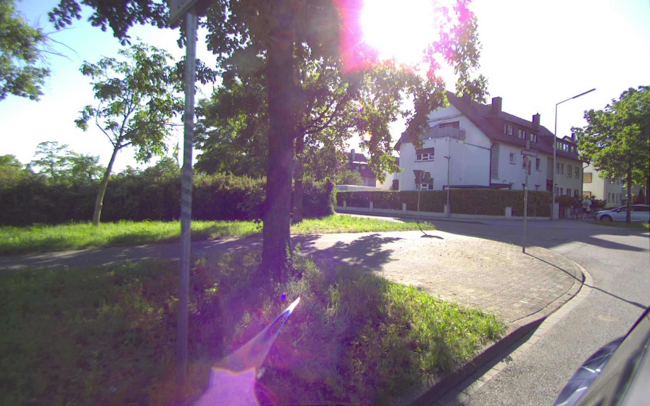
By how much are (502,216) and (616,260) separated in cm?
1696

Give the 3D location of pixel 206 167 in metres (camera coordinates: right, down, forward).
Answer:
(-0.73, -0.19, 2.12)

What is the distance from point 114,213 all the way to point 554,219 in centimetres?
2746

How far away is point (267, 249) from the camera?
7656 millimetres

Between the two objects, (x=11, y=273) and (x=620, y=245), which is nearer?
(x=11, y=273)

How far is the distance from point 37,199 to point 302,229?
1177cm

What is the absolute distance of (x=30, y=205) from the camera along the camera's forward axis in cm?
1420

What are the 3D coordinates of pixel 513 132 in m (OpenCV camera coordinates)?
(18.49, -6.13, 32.29)

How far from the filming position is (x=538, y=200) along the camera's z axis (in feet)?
79.8

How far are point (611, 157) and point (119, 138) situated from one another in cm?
2643

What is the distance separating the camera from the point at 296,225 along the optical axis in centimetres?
1279

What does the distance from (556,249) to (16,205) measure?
20.1m

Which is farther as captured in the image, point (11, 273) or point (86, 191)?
point (86, 191)

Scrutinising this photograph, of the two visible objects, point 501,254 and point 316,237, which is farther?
point 316,237

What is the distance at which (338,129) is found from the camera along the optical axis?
15.8 metres

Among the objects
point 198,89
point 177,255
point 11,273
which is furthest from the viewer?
point 177,255

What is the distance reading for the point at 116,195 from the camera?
15.7m

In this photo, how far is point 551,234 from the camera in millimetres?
14057

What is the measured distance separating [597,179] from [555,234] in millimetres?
49353

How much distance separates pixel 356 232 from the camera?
12.1 meters

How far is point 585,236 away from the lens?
1321cm

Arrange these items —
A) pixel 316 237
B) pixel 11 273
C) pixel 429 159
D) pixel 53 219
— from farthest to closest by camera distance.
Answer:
pixel 429 159
pixel 53 219
pixel 316 237
pixel 11 273

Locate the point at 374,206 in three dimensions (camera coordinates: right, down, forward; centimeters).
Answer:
(539, 70, 3337)
